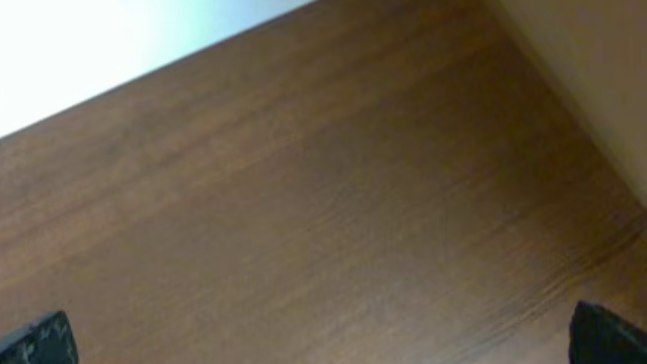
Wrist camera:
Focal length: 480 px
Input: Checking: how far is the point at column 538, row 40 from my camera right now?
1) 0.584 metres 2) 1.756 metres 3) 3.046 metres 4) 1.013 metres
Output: 1
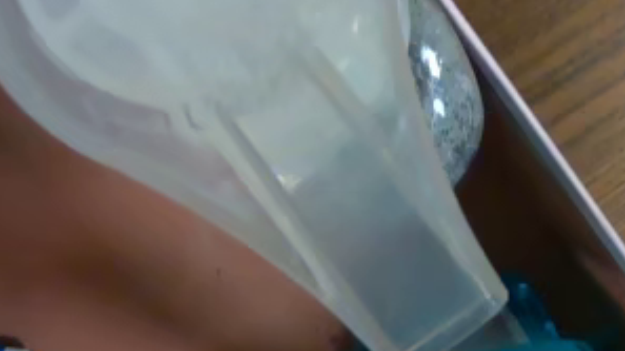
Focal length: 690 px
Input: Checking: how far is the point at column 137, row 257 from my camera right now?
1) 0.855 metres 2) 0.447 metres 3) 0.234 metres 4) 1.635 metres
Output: 3
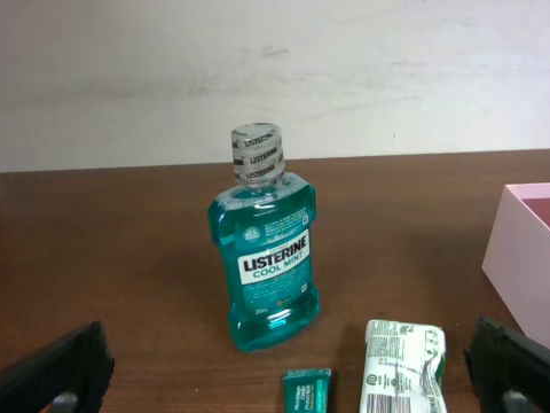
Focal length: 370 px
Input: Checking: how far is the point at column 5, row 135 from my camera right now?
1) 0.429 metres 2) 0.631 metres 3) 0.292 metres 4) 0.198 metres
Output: 2
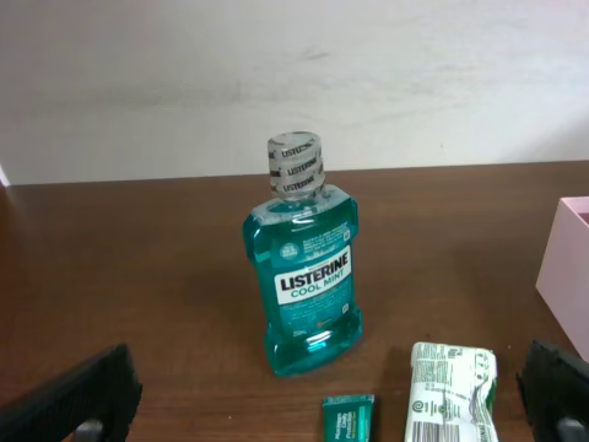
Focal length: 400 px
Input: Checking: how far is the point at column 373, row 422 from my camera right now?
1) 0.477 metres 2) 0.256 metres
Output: 2
